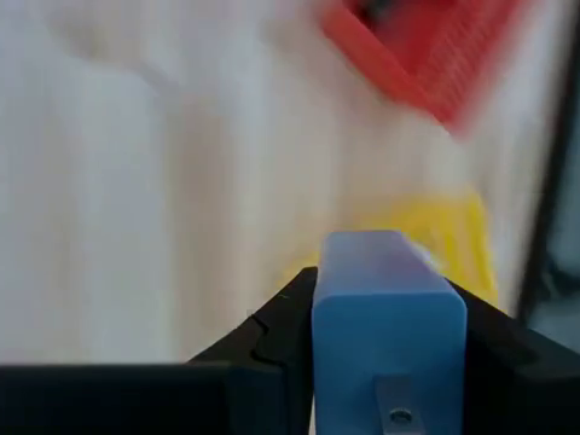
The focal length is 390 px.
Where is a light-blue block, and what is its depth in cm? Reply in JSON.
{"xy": [388, 317], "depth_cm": 7.0}
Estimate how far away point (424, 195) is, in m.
0.320
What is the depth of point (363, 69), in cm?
25.3
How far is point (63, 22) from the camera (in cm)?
17.7
